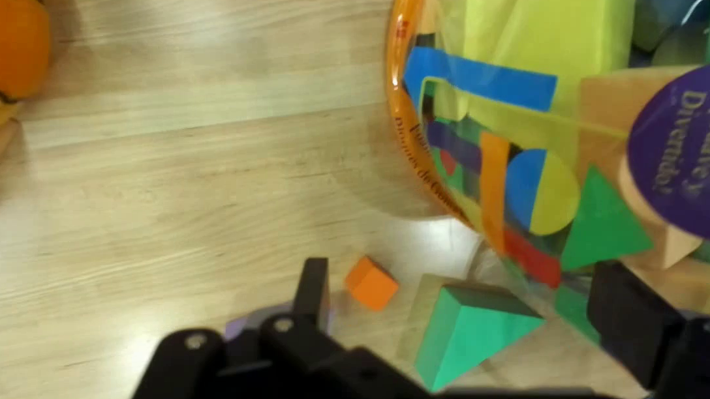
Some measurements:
Input: gripper aperture needed for the triangular block at (480, 321)? Use meters.
Output: 0.06 m
Input: Along its longest axis, how long is the triangular block at (480, 321)? Use meters.
Output: 0.09 m
Input: distance camera the triangular block at (480, 321)
Use meters.
Output: 0.35 m
